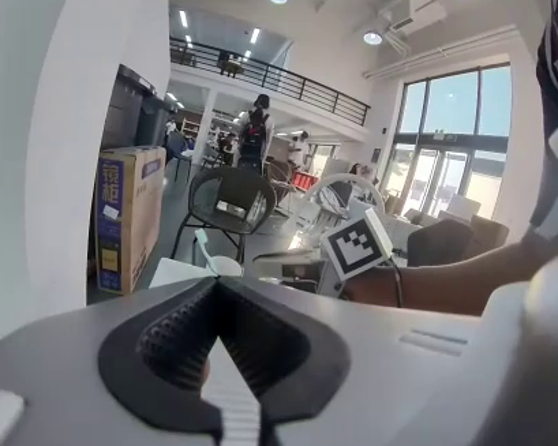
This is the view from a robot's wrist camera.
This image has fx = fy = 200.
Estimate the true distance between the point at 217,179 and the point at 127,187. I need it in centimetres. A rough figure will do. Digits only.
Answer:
79
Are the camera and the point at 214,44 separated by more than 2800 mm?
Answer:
Yes
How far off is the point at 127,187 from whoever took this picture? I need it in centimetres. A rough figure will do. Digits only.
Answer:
62
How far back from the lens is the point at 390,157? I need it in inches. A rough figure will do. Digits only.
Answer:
241
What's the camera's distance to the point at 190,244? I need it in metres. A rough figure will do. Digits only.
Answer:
1.53
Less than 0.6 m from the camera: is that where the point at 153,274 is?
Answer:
No
